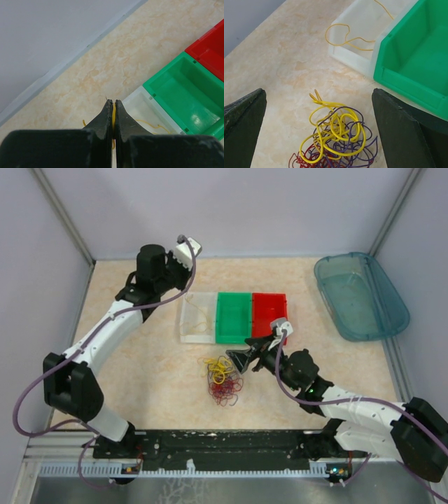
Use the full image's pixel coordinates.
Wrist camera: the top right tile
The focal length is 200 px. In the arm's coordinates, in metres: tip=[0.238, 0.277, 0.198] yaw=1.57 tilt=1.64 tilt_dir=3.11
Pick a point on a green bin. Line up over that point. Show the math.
Green bin: pixel (442, 54)
Going straight down, the gripper lands at: (377, 166)
Error right in the image ≈ 0.142 m
Error up in the image ≈ 0.152 m
Image right, in the arm's axes = (cos(yaw), sin(yaw)) = (cos(1.57), sin(1.57)) = (0.001, 1.000)
Image up, in the arm's axes = (-sin(yaw), cos(yaw)) = (-1.000, 0.001)
Move = error right × image right + error up × image up = 0.142 × (0.001, 1.000) + 0.152 × (-1.000, 0.001) = (-0.152, 0.142) m
Target = tip + move = (0.238, 0.277) + (-0.152, 0.142) = (0.086, 0.419) m
Distance to move = √((-0.152)² + 0.142²) = 0.208 m
Lined up before moving (within 0.02 m)? 0.208 ≥ 0.02, so no
